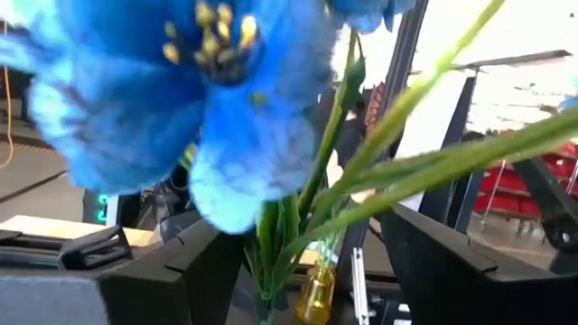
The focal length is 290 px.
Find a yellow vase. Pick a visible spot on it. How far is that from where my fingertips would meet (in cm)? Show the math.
Where the fingertips would meet: pixel (318, 216), depth ~ 11.0 cm
Yellow vase: pixel (313, 302), depth ~ 54.4 cm
Forward = object depth - fingertip depth = 54.4 - 11.0 = 43.4 cm
Right of the fingertips ~ 3.2 cm
Down from the fingertips ~ 23.8 cm
Distance = sqrt(forward**2 + right**2 + down**2) = sqrt(43.4**2 + 3.2**2 + 23.8**2) = 49.6 cm
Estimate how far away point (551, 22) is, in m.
3.117
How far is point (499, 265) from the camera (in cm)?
6.1
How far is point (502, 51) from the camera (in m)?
3.395
